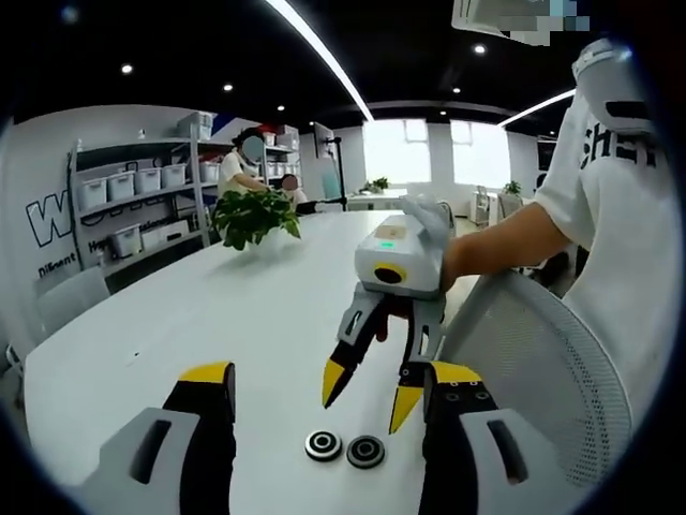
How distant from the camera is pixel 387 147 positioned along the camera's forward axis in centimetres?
526.9

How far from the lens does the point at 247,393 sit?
292mm

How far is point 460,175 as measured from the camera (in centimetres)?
493.5

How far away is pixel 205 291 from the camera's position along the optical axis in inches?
25.76

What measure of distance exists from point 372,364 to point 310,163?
6.092m

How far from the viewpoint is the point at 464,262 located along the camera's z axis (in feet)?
0.879

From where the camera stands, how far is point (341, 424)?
0.796ft

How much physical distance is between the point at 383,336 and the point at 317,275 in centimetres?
49.8

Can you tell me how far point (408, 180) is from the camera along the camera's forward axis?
17.623 ft

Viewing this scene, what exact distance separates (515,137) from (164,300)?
24.134ft

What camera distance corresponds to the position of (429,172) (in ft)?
16.939

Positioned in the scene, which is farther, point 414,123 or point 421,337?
point 414,123

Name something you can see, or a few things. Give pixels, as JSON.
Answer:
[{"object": "mesh chair", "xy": [525, 355]}, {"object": "person", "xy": [611, 215]}]

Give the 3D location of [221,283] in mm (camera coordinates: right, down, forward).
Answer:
(-398, 75, 700)

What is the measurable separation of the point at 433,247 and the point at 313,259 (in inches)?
28.30

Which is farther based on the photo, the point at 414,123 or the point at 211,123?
the point at 414,123

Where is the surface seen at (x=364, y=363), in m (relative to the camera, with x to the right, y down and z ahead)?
(0.045, 0.169, 0.352)

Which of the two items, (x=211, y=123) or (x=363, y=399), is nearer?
(x=363, y=399)
